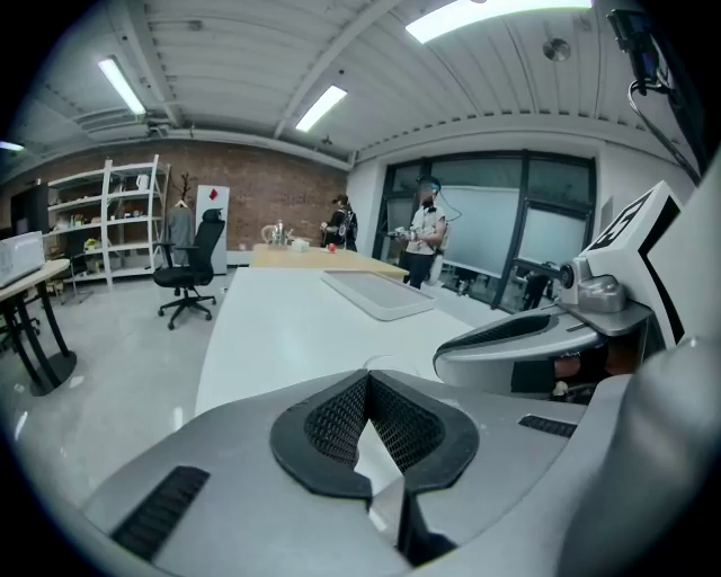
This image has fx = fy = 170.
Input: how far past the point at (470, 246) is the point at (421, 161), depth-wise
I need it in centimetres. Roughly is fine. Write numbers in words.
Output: Thirty-seven centimetres.
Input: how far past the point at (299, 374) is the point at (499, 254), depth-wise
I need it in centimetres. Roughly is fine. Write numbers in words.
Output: One hundred seventy-four centimetres.
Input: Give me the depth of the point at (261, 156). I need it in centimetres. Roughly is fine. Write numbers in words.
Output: Two hundred sixty-one centimetres.
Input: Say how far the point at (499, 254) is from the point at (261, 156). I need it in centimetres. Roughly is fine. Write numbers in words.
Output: Four hundred forty-nine centimetres.
